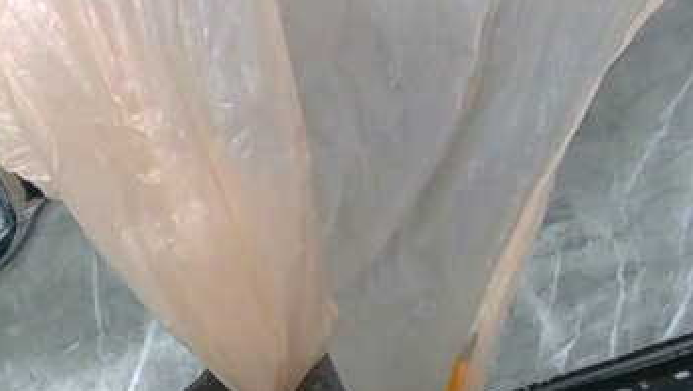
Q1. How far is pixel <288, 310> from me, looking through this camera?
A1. roughly 10.5 cm

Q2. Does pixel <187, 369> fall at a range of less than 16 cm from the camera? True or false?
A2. false

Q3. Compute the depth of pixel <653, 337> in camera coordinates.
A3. roughly 30.0 cm

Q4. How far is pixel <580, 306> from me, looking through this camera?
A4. roughly 29.2 cm

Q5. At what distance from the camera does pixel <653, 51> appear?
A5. roughly 28.9 cm

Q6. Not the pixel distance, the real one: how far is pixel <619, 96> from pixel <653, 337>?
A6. roughly 8.3 cm

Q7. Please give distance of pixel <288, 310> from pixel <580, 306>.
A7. roughly 20.6 cm

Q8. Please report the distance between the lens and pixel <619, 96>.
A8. roughly 28.8 cm

